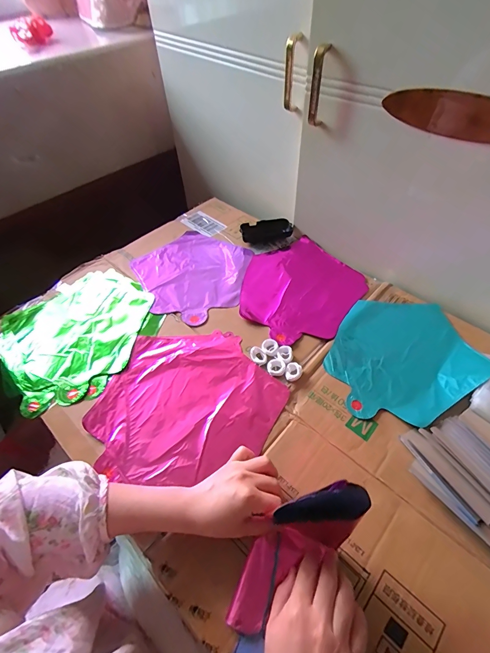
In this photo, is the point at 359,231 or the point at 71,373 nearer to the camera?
the point at 71,373

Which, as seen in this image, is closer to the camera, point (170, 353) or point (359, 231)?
point (170, 353)

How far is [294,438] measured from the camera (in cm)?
44.1

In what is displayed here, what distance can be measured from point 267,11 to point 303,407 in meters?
1.915

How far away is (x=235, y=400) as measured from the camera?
18.56 inches

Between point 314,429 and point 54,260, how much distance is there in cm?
104.0

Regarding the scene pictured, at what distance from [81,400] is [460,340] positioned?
0.606 m

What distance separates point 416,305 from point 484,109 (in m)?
0.301

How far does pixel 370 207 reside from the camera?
2.019 feet

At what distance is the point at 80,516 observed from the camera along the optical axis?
32.4 cm

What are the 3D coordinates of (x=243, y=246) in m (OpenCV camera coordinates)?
(-0.003, -0.174, 0.710)

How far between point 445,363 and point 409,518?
0.241 m

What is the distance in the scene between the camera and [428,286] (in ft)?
2.052

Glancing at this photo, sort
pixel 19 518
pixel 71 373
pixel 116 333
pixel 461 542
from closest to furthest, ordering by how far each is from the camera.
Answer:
pixel 19 518, pixel 461 542, pixel 71 373, pixel 116 333

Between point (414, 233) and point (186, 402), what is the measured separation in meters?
0.523

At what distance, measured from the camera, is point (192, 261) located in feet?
2.240

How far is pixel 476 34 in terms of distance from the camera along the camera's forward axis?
77.8 centimetres

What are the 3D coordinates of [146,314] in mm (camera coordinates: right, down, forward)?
(-175, -21, 576)

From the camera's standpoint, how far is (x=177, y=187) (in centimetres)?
111.2

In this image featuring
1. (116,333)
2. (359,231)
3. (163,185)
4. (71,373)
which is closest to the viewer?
(71,373)

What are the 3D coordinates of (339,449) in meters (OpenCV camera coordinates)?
(0.125, 0.163, 0.430)

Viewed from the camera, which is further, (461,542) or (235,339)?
(235,339)

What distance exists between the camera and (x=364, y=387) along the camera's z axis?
1.580 feet
